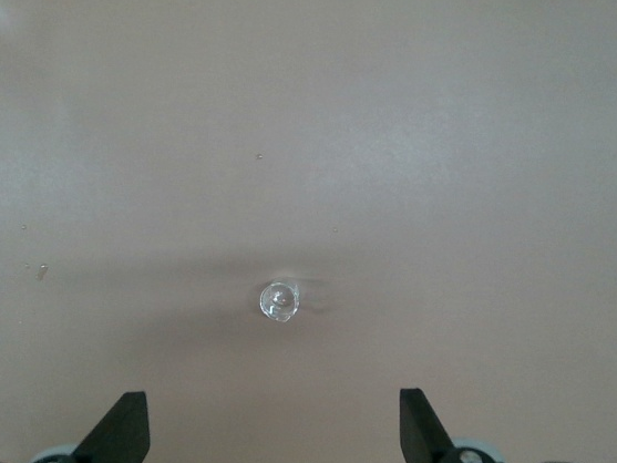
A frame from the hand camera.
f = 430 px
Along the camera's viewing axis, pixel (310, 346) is 623 mm out.
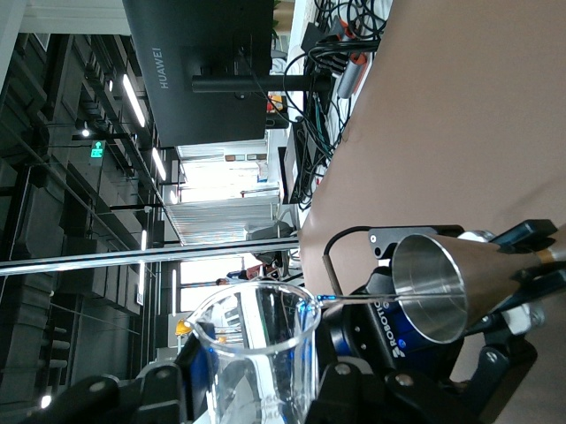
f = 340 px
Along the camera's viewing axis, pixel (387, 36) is 501 mm out.
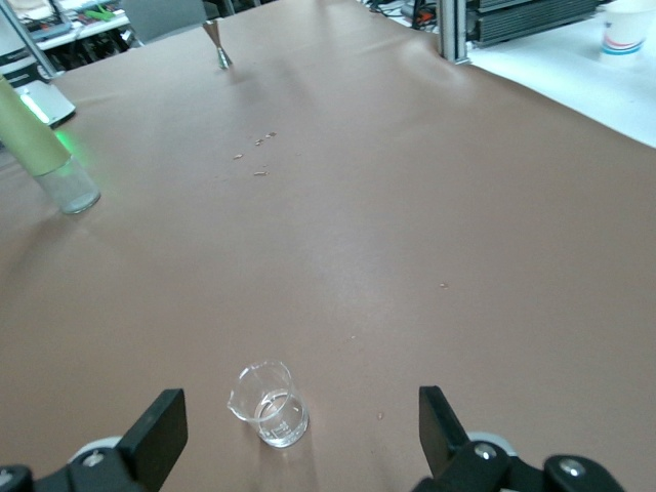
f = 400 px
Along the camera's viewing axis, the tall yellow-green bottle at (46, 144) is 631 mm out.
